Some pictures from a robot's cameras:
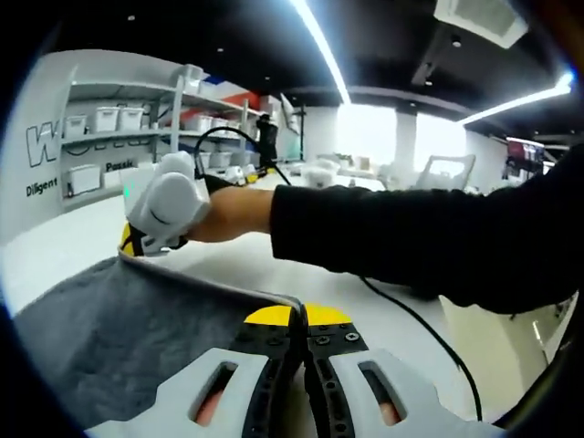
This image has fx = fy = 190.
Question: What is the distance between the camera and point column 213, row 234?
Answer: 0.20 m.

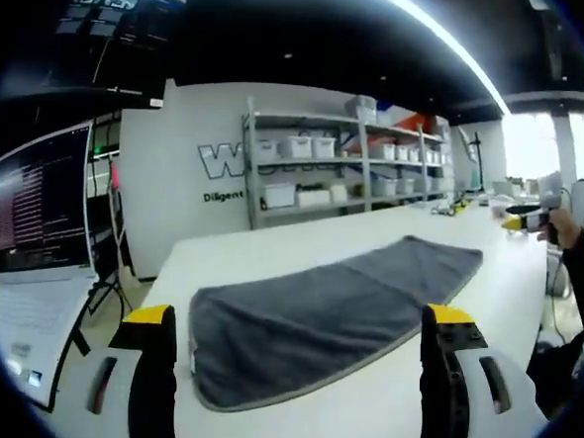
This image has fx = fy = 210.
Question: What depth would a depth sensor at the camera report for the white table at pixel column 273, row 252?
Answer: 0.72 m.

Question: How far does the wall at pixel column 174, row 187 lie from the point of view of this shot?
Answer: 2.32 m.

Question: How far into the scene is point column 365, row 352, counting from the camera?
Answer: 0.23 m.

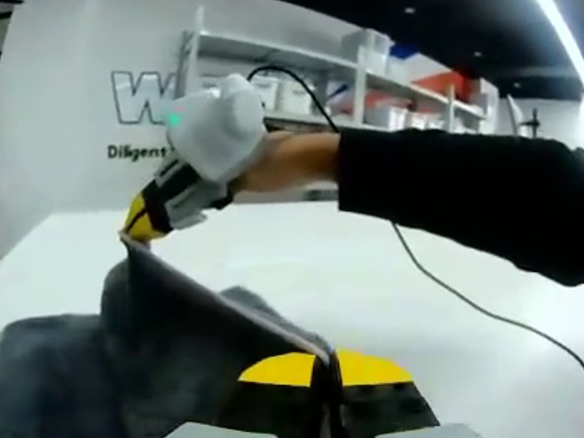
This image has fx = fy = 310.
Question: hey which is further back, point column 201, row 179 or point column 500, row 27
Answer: Point column 500, row 27.

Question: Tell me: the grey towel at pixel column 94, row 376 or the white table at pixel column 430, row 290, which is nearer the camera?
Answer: The grey towel.

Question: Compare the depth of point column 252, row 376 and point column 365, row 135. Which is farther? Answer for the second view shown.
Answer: Point column 365, row 135.

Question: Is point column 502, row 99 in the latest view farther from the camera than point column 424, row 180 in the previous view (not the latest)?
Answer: Yes.

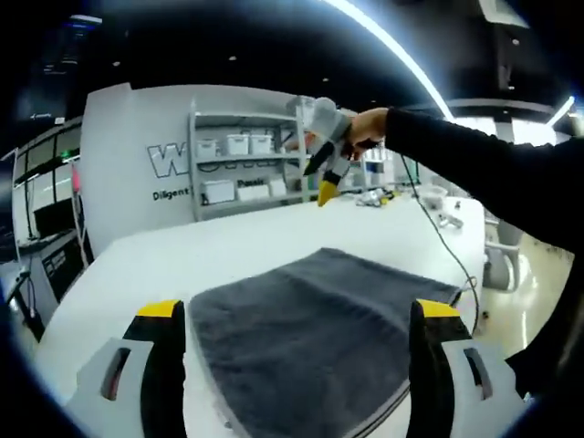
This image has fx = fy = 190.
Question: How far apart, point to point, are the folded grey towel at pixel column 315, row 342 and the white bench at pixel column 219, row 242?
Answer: 0.54 m.

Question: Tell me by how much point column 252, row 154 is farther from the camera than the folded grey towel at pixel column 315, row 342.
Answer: 2.02 m.

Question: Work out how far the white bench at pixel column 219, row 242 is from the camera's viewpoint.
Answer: 0.64 m.

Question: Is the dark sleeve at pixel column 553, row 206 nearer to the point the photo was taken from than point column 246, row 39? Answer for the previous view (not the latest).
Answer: Yes.

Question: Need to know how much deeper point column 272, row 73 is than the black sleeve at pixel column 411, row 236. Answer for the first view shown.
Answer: 3.00 m.

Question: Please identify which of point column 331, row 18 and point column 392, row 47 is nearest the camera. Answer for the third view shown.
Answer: Point column 331, row 18.

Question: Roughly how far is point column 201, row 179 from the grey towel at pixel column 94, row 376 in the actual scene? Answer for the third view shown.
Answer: 0.22 m.

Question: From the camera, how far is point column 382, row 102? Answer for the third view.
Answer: 3.59 m.

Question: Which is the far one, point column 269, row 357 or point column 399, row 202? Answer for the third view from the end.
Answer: Point column 399, row 202.

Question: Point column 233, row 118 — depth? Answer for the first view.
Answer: 3.59 m.

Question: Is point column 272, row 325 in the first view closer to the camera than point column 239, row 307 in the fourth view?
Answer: Yes.

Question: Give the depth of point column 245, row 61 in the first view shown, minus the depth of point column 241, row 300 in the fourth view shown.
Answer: 2.24 m.

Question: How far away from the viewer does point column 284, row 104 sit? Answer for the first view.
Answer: 1.61 m.

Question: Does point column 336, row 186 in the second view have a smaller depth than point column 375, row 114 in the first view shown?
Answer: Yes.

